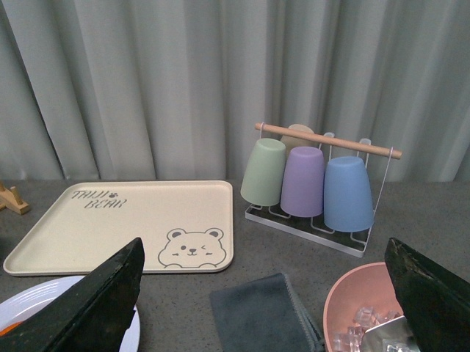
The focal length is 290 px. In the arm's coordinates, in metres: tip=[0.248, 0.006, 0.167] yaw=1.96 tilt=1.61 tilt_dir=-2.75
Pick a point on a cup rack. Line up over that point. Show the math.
Cup rack: at (332, 139)
Spot straight below the gripper: below the picture
Offset right in the picture: about 0.153 m
Offset up in the picture: about 0.395 m
Picture right, in the arm's axes = (cos(yaw), sin(yaw)) = (cos(1.96), sin(1.96)) = (-0.379, 0.925)
Picture up, in the arm's axes = (-sin(yaw), cos(yaw)) = (-0.925, -0.379)
Move = offset right * picture right + offset up * picture up = 0.153 * (-0.379, 0.925) + 0.395 * (-0.925, -0.379) = (-0.423, -0.008) m
Goal = tip + move = (0.248, 0.006) + (-0.423, -0.008) = (-0.175, -0.002) m
Length of the move = sqrt((-0.423)^2 + (-0.008)^2) = 0.423 m
Already lined up (within 0.02 m)? 0.423 >= 0.02, so no
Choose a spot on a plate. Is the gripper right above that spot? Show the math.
Plate: at (29, 297)
Spot straight below the gripper: below the picture
Offset right in the picture: about -0.302 m
Offset up in the picture: about 0.199 m
Picture right, in the arm's axes = (cos(yaw), sin(yaw)) = (cos(1.96), sin(1.96)) = (-0.379, 0.925)
Picture up, in the arm's axes = (-sin(yaw), cos(yaw)) = (-0.925, -0.379)
Move = offset right * picture right + offset up * picture up = -0.302 * (-0.379, 0.925) + 0.199 * (-0.925, -0.379) = (-0.070, -0.355) m
Goal = tip + move = (0.248, 0.006) + (-0.070, -0.355) = (0.178, -0.349) m
Length of the move = sqrt((-0.070)^2 + (-0.355)^2) = 0.362 m
Lined up (within 0.02 m)? 0.362 >= 0.02, so no
